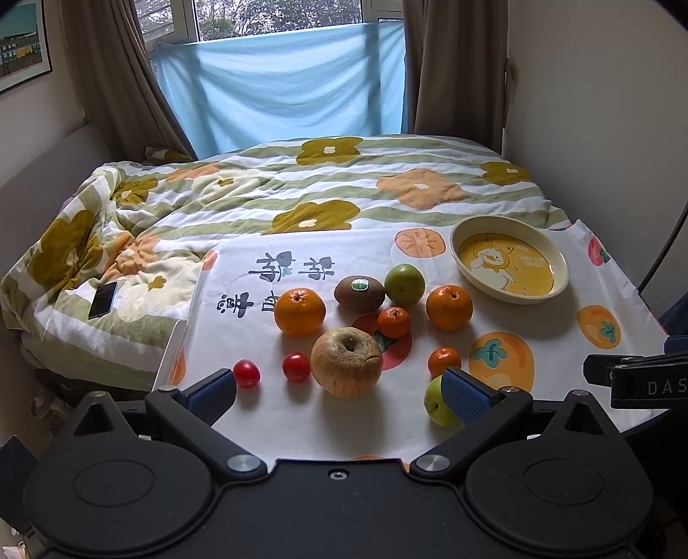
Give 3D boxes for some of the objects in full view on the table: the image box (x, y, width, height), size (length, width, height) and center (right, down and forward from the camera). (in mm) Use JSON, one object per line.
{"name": "large apple", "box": [310, 327, 72, 71], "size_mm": [65, 62, 62], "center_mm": [4, 92, 317]}
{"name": "orange fruit", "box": [426, 285, 47, 46], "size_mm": [57, 44, 44], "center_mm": [127, 39, 378]}
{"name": "orange fruit", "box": [274, 288, 52, 49], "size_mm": [59, 44, 50], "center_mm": [-52, 44, 382]}
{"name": "orange fruit", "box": [377, 307, 34, 32], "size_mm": [38, 28, 29], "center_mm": [59, 55, 377]}
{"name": "green apple", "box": [384, 264, 41, 42], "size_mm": [48, 38, 48], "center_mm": [77, 13, 406]}
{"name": "brown kiwi", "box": [334, 275, 51, 38], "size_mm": [62, 36, 37], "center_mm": [19, 24, 407]}

